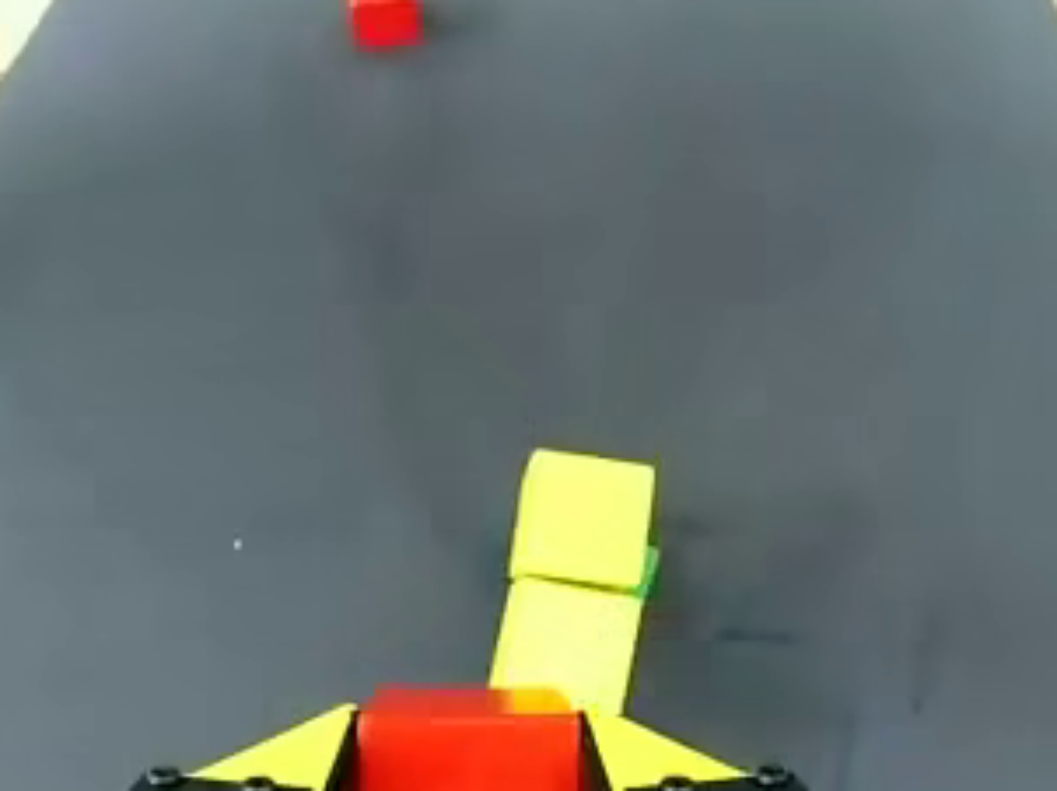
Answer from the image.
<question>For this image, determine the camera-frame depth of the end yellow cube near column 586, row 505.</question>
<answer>18 cm</answer>
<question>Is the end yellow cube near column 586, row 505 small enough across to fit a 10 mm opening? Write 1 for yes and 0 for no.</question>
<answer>0</answer>
